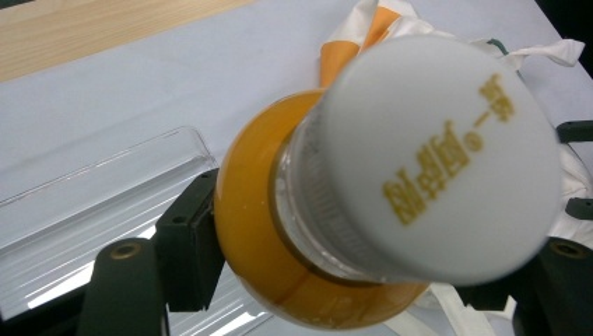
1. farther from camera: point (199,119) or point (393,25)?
point (199,119)
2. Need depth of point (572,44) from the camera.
roughly 30.2 cm
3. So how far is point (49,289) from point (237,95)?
roughly 24.5 cm
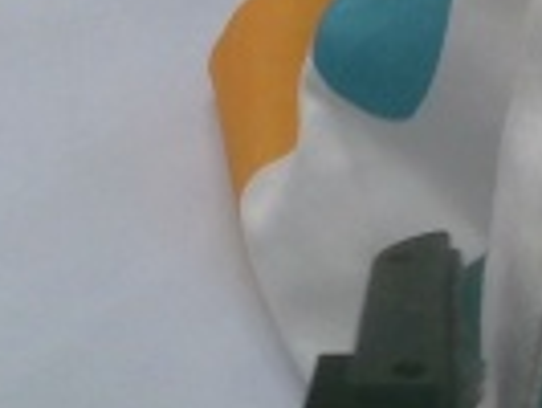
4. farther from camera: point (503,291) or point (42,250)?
point (42,250)
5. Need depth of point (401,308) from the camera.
roughly 9.2 cm
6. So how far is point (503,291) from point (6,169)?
roughly 22.0 cm
